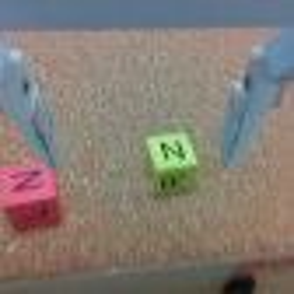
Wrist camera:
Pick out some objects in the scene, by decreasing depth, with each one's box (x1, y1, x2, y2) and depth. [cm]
- yellow-green letter cube: [144, 133, 200, 196]; 28.5 cm
- red letter cube: [4, 164, 60, 231]; 25.9 cm

